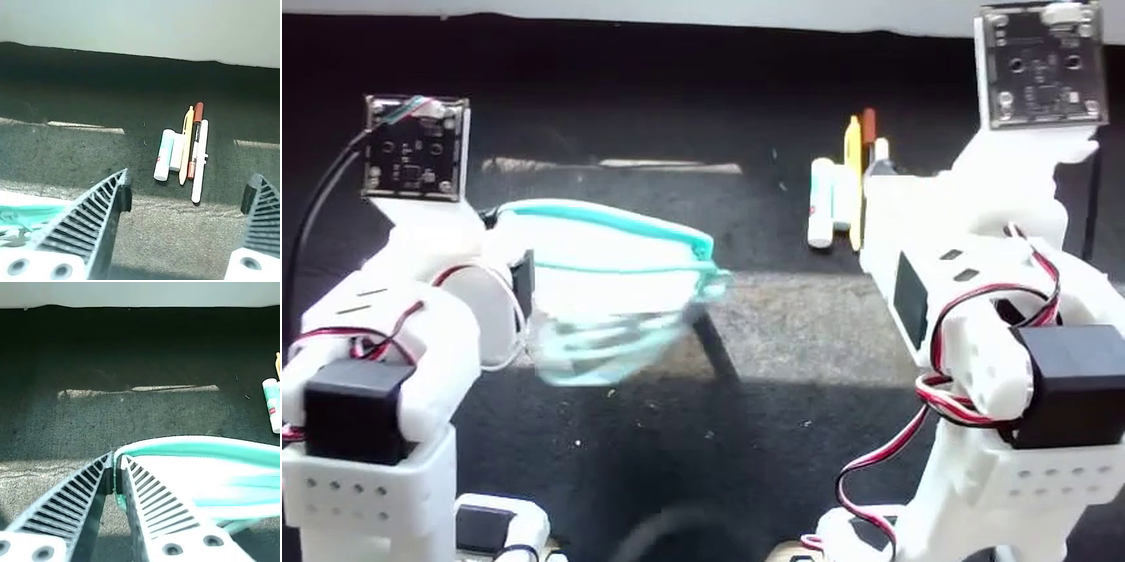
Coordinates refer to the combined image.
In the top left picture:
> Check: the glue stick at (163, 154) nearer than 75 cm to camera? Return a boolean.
true
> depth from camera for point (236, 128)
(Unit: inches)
17.6 in
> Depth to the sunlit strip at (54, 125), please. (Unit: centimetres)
46.0 cm
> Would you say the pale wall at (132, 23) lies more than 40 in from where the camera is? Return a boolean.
false
